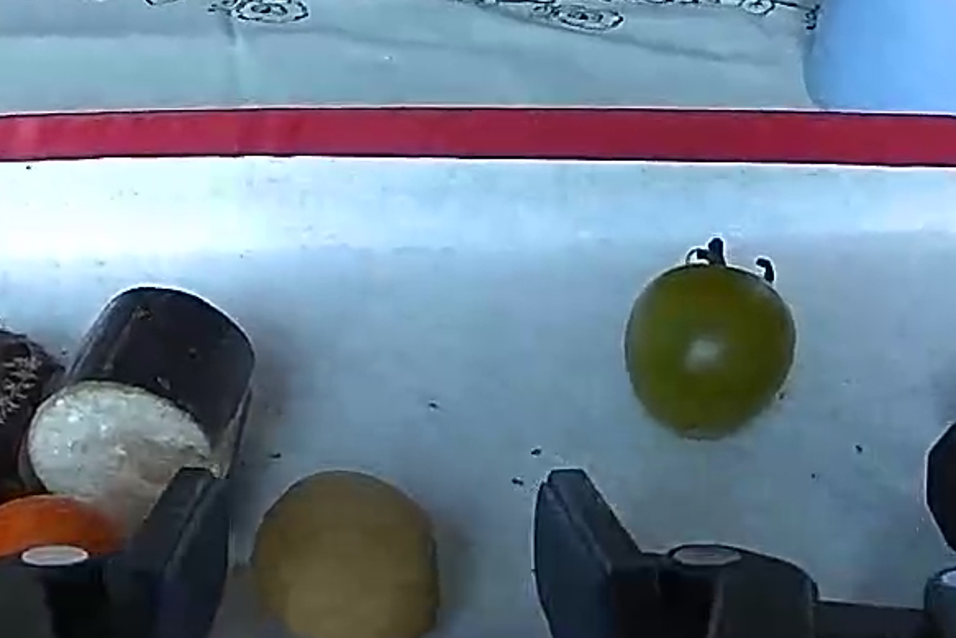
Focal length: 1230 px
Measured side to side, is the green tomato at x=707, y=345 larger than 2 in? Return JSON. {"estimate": false}
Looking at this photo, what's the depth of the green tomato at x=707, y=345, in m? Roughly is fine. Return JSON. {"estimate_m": 0.23}
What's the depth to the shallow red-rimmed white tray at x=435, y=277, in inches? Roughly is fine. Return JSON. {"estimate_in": 11}
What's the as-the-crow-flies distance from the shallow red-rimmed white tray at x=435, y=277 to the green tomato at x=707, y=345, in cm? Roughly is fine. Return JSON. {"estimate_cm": 8}
